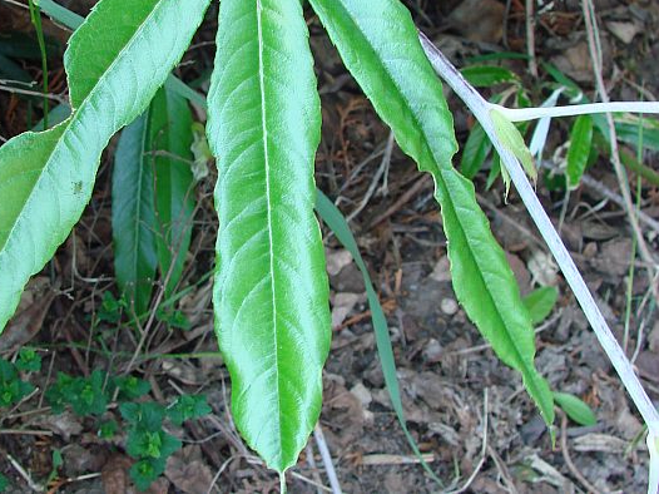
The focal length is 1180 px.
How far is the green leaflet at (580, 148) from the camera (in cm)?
44.7
